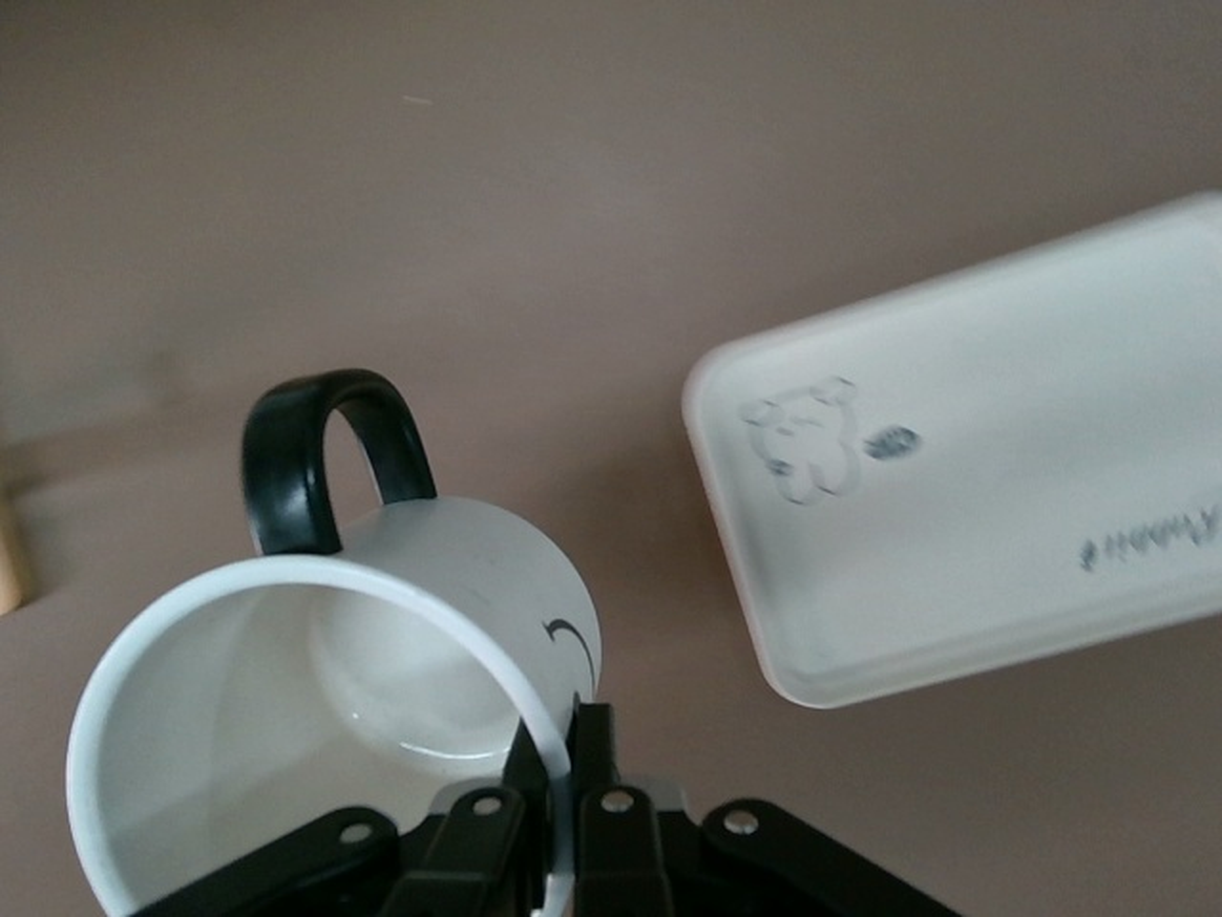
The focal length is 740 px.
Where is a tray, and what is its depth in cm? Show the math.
Position in the image: (961, 469)
Endpoints: (943, 277), (1059, 649)
Span in the image = sqrt((1059 - 943)^2 + (649 - 277)^2) = 390 px
True span ≈ 22.4 cm
Distance = focal length * true span / span in the image = 740 * 22.4 / 390 = 42.5 cm
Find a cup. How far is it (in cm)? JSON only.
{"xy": [316, 677], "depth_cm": 19.5}
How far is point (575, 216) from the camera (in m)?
0.394
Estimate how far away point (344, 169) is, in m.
0.397
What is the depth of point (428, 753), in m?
0.213
